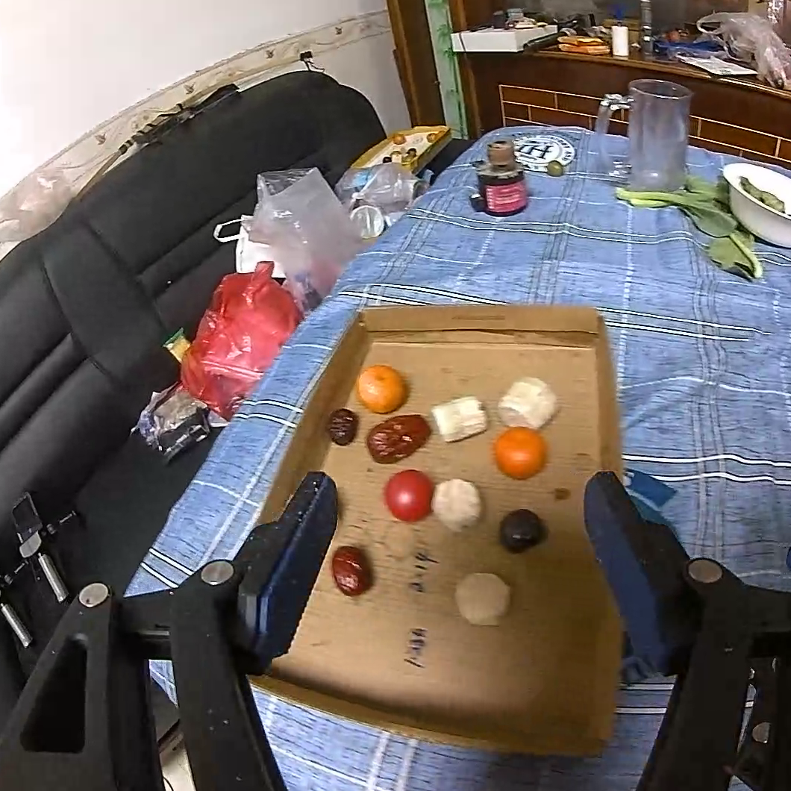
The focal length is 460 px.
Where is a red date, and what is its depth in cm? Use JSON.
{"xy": [395, 439], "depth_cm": 29.8}
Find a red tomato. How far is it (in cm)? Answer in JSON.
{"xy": [407, 493], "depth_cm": 26.4}
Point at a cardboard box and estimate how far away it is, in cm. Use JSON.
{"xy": [395, 658], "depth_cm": 21.3}
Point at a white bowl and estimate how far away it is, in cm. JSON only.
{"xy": [768, 224], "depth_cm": 41.2}
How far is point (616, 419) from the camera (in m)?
0.28
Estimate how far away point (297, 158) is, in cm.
110.7
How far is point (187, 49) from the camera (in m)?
0.91
